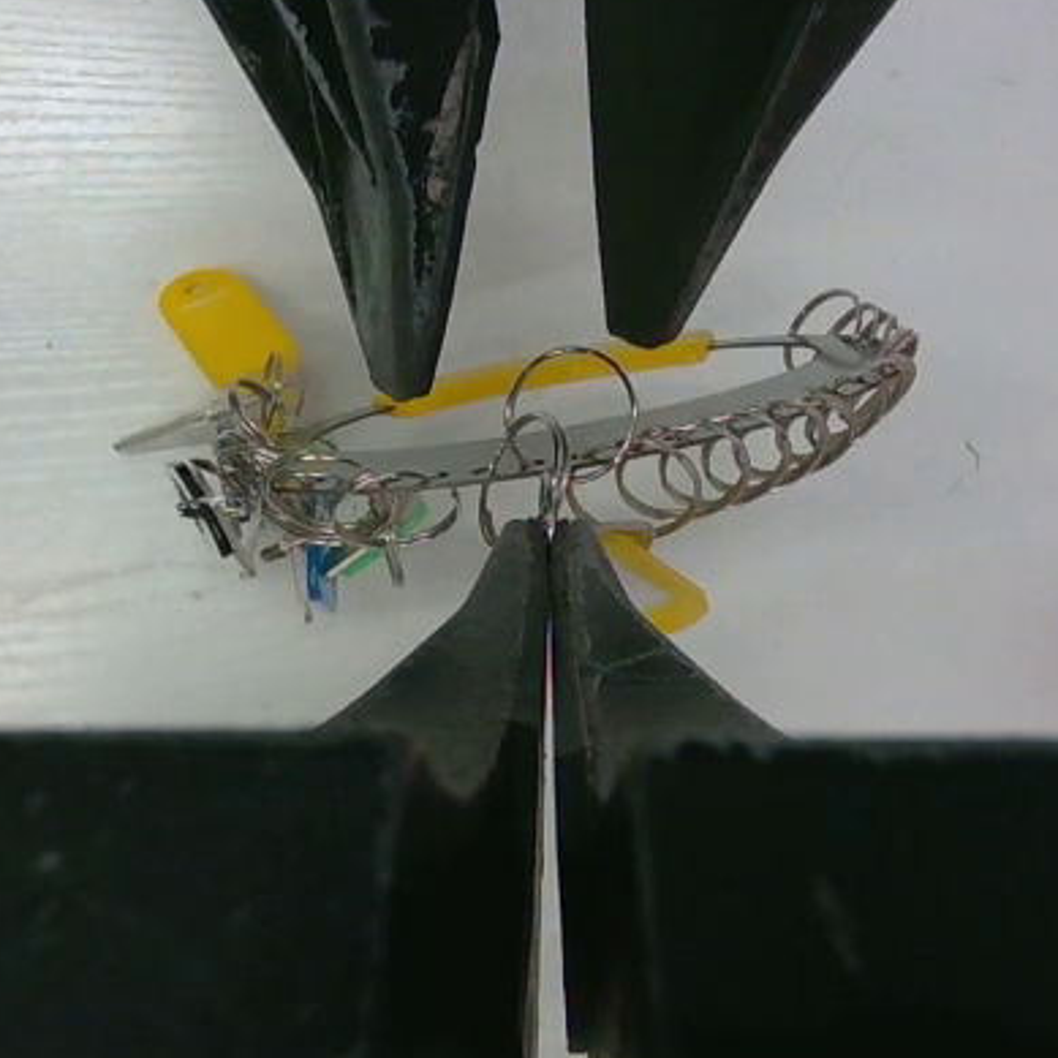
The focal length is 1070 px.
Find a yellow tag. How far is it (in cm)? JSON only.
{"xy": [213, 308], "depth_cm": 26.2}
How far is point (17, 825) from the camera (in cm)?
3.2
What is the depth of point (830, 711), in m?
0.33
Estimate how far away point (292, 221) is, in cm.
27.5
